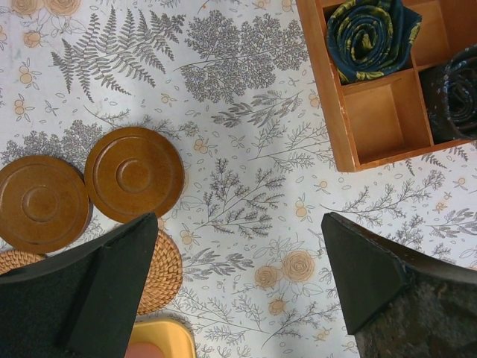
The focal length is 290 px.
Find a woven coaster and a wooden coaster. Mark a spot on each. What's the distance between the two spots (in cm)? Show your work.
Woven coaster: at (162, 285), depth ≈ 33.7 cm
Wooden coaster: at (135, 169), depth ≈ 32.8 cm
Offset across the image ≈ 13.6 cm
Depth offset = 33.7 − 32.8 = 0.9 cm
Straight-line distance = √(offset across the image² + depth offset²) = √(13.6² + 0.9²) = 13.6 cm
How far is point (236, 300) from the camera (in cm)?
34.8
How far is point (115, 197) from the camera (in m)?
0.33
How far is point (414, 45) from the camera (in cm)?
34.8
